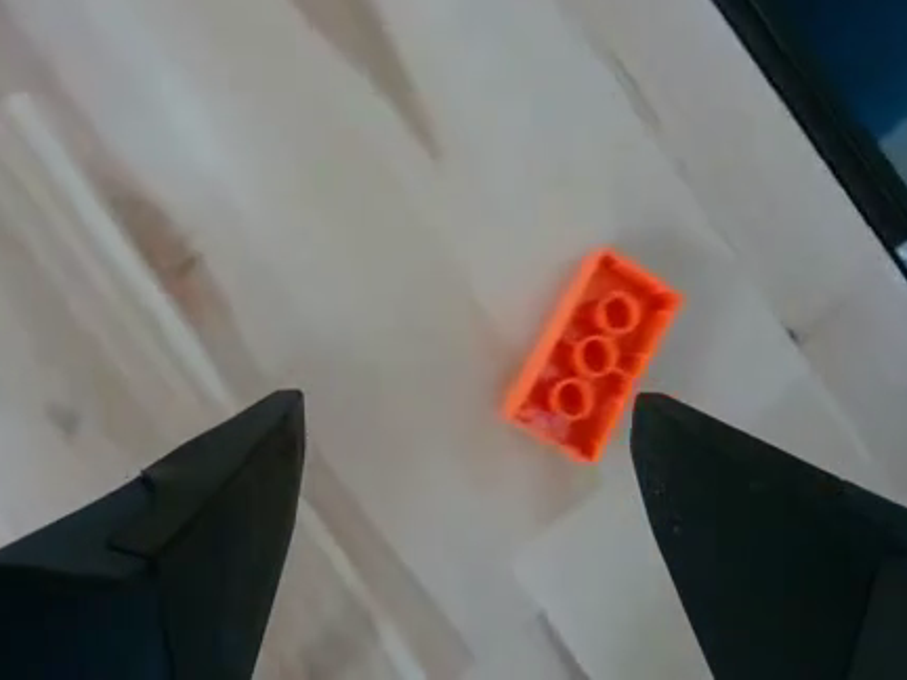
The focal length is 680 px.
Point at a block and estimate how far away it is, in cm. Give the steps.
Pixel: (595, 351)
Edges: (544, 440), (642, 269)
Size in the image = sqrt((642 - 544)^2 + (440 - 269)^2) = 197 px
Real size: about 6.6 cm
Distance = focal length * real size / size in the image = 680 * 6.6 / 197 = 22.8 cm
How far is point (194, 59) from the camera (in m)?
0.244
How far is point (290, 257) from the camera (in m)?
0.245
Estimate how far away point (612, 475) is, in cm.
25.4
